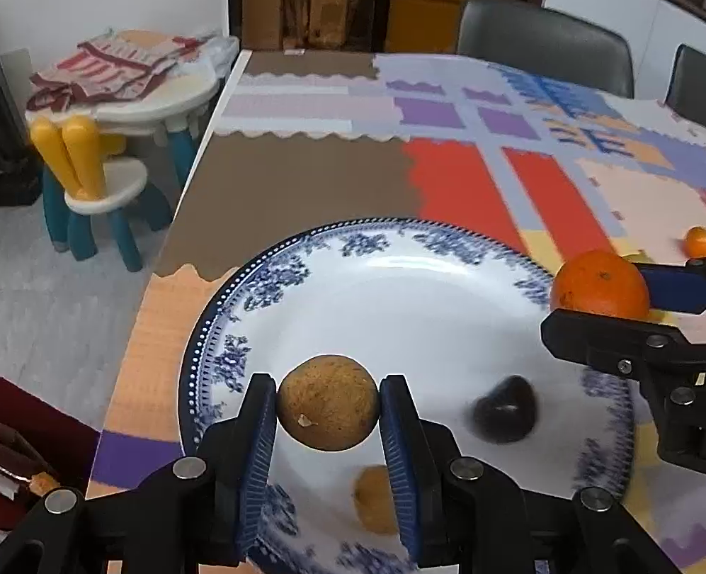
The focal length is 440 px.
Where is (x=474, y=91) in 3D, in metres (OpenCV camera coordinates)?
(0.149, -0.234, 0.474)

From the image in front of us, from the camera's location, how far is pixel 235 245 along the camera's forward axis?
25.1 cm

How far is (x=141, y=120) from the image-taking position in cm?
91.5

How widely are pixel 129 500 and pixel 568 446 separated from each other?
17.8cm

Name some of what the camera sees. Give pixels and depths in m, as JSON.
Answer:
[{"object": "blue-and-white plate", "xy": [332, 248], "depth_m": 0.243}, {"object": "dark fruit", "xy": [506, 408], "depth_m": 0.166}, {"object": "small brown round fruit", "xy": [328, 402], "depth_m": 0.107}]

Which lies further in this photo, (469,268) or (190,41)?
(190,41)

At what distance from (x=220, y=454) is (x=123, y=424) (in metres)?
0.112

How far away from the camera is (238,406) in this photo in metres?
0.172

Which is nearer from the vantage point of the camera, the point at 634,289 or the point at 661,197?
the point at 634,289

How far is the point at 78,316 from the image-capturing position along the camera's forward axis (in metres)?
1.044

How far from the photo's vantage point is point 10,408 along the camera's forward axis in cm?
24.6

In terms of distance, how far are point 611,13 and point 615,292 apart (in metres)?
1.229

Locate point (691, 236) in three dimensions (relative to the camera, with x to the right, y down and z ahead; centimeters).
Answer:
(29.0, -4.1, 28.7)

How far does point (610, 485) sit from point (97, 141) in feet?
3.706

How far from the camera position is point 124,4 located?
1121 millimetres

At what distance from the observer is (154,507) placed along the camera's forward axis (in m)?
0.062

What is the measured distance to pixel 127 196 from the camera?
1044 mm

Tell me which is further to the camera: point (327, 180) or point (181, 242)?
point (327, 180)
